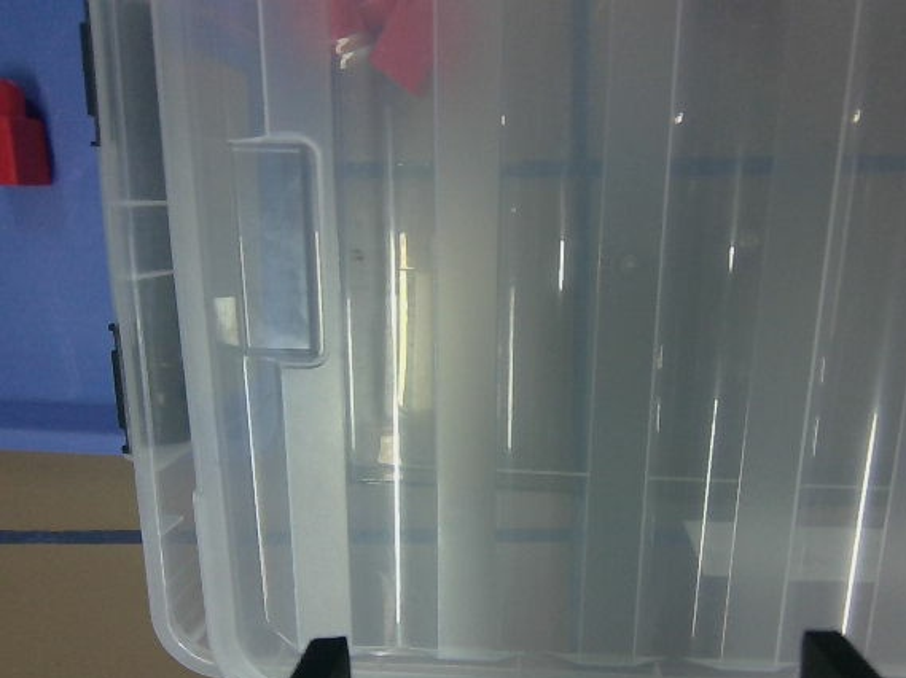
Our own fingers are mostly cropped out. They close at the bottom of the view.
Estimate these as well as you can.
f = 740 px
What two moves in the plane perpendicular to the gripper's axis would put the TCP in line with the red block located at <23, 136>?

Move 29.0 cm to the left and 16.8 cm up.

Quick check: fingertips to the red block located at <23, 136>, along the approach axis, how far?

27.1 cm in the pointing direction.

